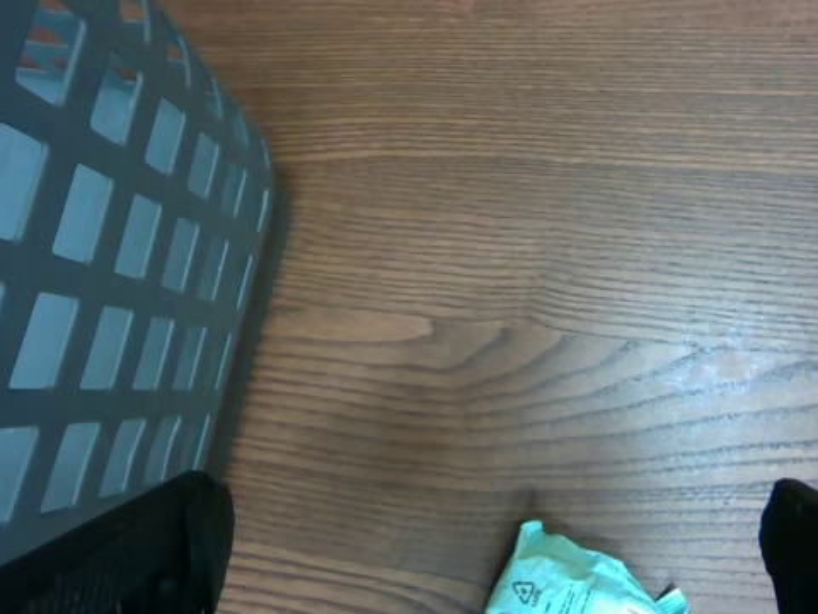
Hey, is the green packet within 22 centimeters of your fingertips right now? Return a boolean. true
